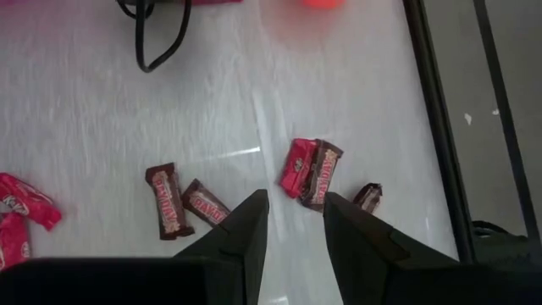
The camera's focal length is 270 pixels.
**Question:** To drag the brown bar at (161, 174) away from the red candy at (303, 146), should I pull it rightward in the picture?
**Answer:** no

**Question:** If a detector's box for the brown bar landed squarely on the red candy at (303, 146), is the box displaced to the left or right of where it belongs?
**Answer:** right

